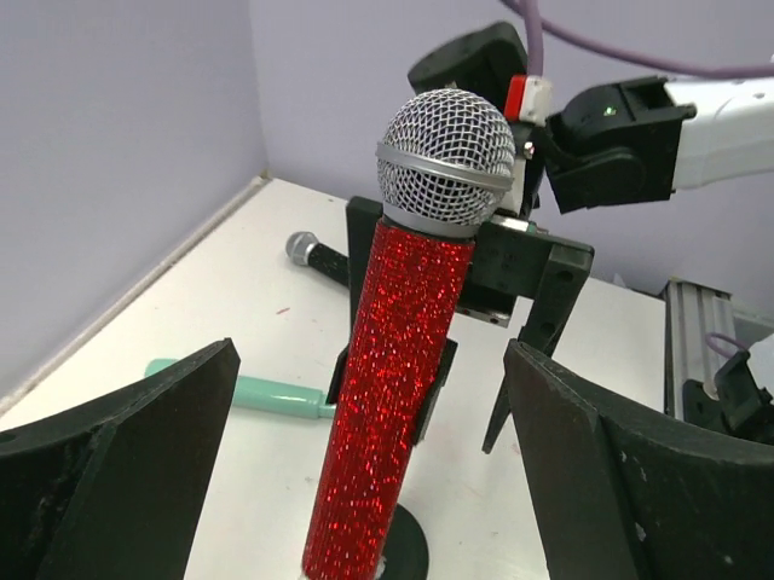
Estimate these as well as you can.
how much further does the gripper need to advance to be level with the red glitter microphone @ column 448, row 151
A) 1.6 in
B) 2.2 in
B
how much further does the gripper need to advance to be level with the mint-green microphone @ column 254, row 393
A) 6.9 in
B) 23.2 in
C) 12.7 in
A
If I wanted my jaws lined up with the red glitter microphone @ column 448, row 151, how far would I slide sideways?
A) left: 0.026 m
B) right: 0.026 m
B
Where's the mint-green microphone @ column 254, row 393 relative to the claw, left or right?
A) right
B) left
B
